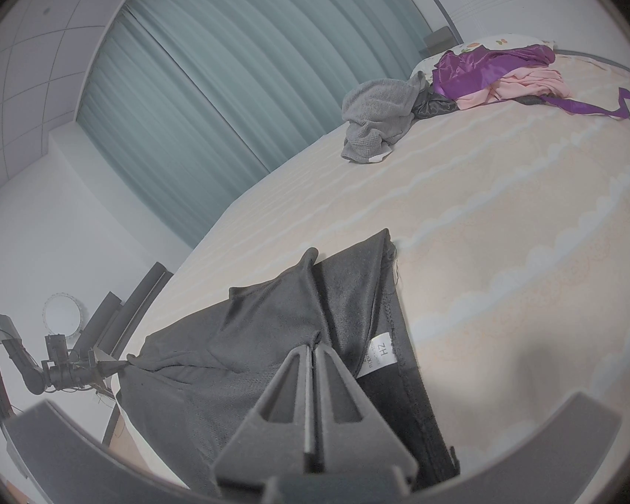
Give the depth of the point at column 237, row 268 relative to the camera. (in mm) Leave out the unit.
338
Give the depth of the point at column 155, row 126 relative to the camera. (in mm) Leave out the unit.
1274
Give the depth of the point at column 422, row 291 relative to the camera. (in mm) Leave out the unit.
117
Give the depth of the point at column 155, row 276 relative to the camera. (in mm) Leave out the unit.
1828
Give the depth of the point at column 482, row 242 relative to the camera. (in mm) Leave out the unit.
107
